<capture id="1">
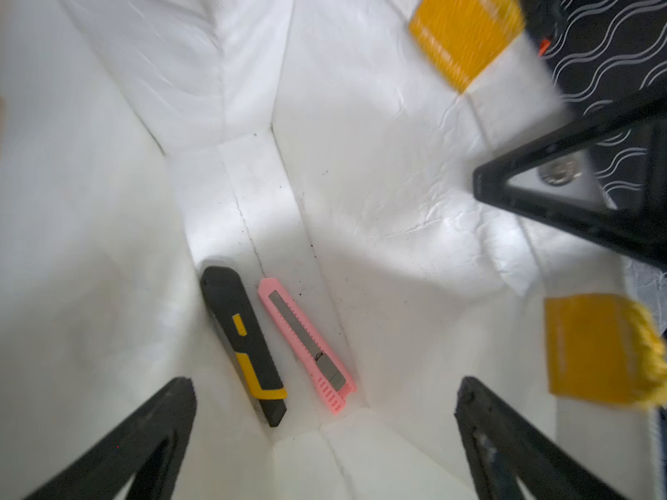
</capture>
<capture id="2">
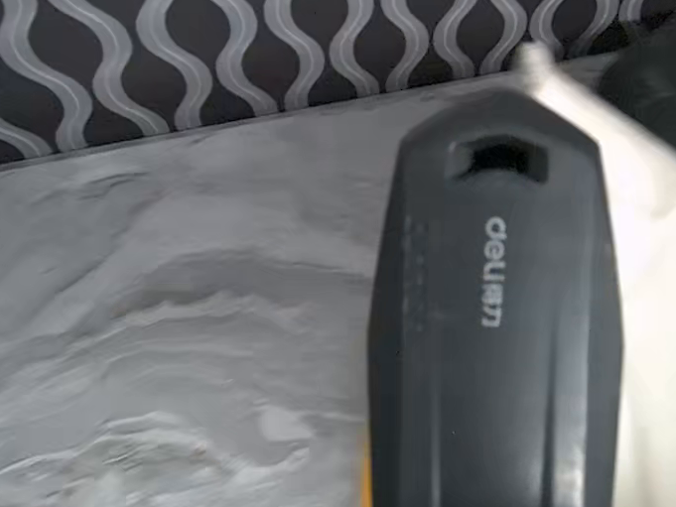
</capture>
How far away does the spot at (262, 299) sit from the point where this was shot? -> 45.8 centimeters
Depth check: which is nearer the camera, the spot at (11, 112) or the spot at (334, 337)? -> the spot at (334, 337)
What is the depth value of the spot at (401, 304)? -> 8.1 centimeters
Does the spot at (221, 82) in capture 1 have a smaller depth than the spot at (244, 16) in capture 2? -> yes
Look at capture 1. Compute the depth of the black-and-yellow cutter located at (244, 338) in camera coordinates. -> 26.4 centimeters
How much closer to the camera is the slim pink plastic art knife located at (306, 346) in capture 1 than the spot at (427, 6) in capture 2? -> 21.0 centimeters
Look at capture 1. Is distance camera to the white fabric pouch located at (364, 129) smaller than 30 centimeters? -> yes
